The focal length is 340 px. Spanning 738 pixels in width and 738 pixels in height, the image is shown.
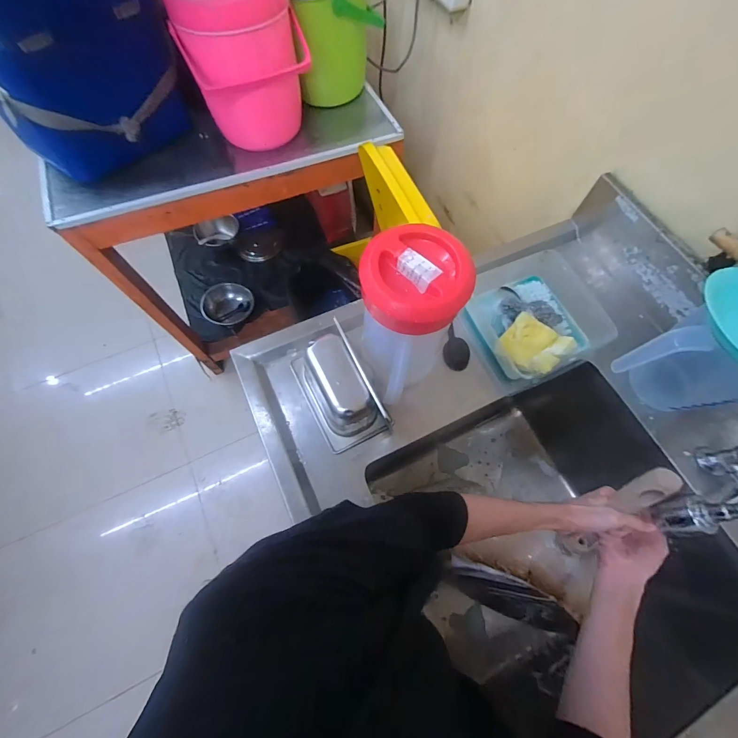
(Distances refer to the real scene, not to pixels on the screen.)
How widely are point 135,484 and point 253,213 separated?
1242 mm

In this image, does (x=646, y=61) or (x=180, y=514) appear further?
(x=180, y=514)

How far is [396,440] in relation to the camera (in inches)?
21.50

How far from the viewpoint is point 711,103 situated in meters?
0.47

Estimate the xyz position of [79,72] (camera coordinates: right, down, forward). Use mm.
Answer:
(-520, -532, 608)

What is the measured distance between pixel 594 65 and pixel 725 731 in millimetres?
982

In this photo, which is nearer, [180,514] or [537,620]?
[537,620]

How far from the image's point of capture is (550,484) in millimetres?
813

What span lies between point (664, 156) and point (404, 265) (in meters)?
0.52

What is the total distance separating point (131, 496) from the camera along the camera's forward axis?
4.440 feet

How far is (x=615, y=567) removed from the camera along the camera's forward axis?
0.44m

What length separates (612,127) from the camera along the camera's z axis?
596mm

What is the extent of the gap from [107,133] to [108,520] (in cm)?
135.0

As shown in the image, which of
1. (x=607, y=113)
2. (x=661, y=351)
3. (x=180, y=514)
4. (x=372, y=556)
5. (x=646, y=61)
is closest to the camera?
(x=372, y=556)

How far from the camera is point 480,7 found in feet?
2.37

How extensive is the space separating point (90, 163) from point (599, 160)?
986mm

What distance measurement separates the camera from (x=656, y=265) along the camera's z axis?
23.29 inches

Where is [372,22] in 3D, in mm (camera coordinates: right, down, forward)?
(9, -776, 759)

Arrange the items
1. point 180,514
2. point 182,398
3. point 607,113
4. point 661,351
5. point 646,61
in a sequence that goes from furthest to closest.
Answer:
point 182,398 > point 180,514 > point 607,113 > point 646,61 > point 661,351

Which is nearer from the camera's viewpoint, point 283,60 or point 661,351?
point 661,351

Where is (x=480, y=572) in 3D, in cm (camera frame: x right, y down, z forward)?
(17.7, 32.3, 53.6)

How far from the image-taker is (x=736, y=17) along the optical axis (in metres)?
0.42

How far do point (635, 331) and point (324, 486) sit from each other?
2.133 feet
